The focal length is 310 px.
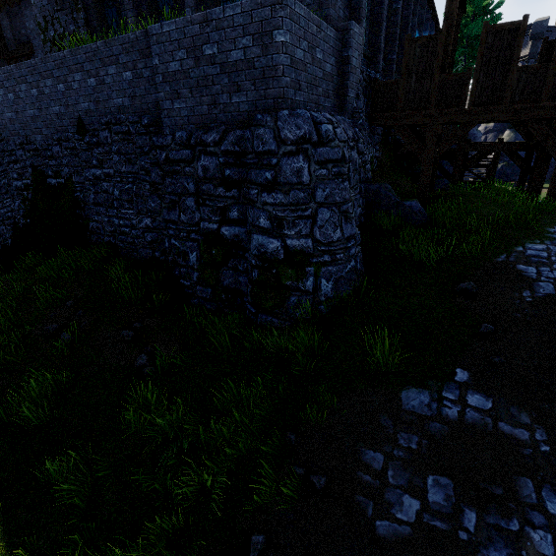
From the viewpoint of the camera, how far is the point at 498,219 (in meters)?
8.38

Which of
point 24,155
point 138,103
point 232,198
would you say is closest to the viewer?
point 232,198

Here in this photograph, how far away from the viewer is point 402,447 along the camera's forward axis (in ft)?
14.0

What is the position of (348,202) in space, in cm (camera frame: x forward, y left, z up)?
(672, -150, 160)

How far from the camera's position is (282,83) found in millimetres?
6301

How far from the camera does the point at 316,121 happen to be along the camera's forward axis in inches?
247

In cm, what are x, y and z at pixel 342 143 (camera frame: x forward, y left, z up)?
(662, -136, 281)

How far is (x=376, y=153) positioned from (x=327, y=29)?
21.2 feet

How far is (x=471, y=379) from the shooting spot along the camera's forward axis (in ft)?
15.7

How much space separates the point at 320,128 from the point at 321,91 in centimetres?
231

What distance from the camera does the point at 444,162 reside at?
27511 mm

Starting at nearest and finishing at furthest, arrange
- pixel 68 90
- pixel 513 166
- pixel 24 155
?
pixel 68 90
pixel 24 155
pixel 513 166

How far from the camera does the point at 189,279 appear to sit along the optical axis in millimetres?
8565

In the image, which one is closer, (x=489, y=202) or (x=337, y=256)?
(x=337, y=256)

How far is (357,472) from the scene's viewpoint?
415 centimetres

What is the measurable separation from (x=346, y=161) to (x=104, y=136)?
7.15 meters

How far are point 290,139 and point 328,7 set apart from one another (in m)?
6.37

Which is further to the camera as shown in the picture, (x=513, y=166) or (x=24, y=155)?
(x=513, y=166)

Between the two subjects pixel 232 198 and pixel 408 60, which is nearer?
pixel 232 198

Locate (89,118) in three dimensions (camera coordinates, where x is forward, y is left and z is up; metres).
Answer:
(9.41, 5.62, 4.73)

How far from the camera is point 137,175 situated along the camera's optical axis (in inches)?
349

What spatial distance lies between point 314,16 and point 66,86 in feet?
24.5

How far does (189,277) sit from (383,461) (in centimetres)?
629
